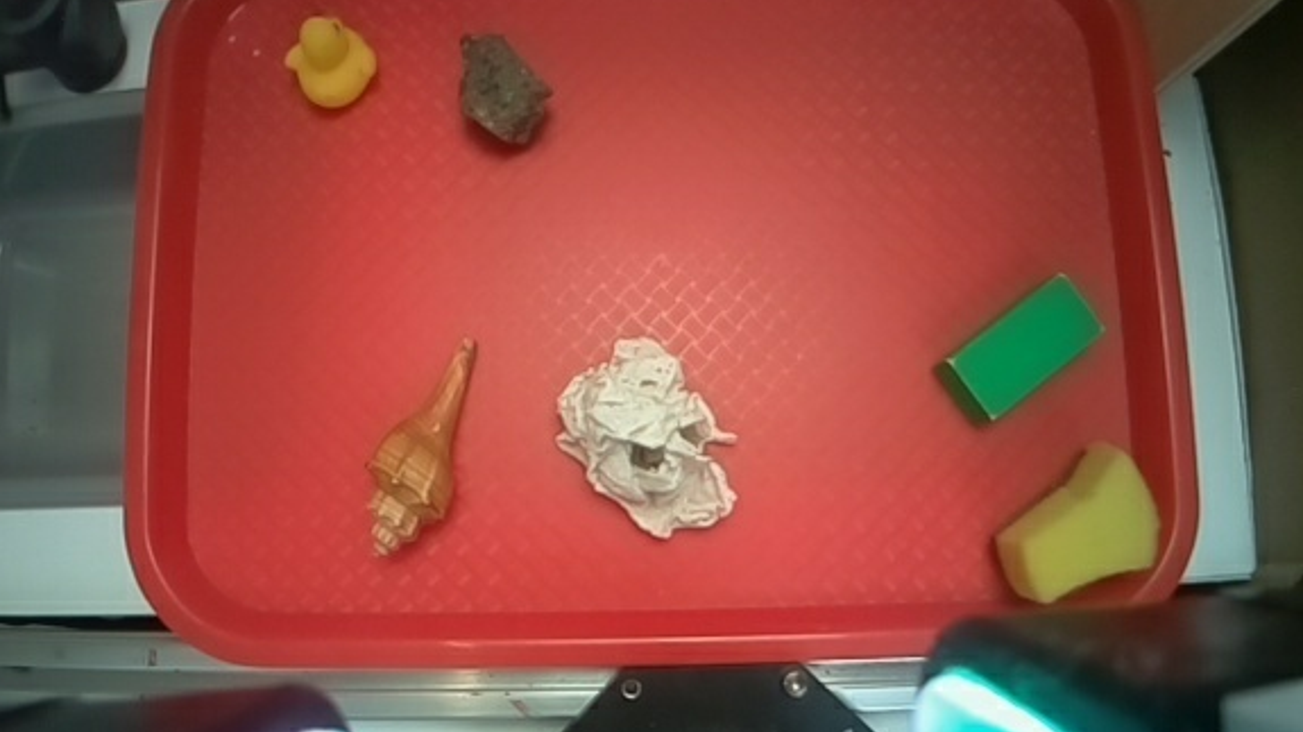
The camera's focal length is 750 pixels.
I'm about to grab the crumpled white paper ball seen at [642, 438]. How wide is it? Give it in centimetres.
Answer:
5.2 centimetres
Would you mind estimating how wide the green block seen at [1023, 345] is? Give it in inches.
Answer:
1.2 inches
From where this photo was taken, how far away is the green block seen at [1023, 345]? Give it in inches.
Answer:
11.1 inches
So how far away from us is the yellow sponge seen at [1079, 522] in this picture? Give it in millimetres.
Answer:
270 millimetres
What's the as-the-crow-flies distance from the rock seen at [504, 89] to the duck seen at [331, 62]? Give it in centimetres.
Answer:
7.0 centimetres
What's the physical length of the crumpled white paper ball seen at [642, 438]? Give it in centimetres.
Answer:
7.4 centimetres
